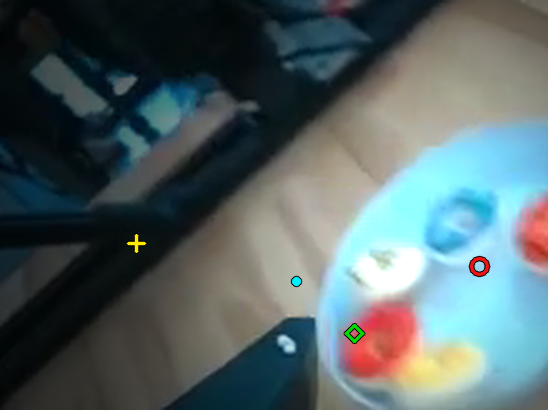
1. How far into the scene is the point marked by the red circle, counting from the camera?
43.3 centimetres.
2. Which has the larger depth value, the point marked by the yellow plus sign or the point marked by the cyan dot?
The point marked by the yellow plus sign.
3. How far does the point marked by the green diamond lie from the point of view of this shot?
44.0 centimetres.
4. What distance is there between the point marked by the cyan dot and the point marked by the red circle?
14.2 centimetres.
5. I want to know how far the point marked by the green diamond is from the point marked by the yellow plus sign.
27.5 centimetres.
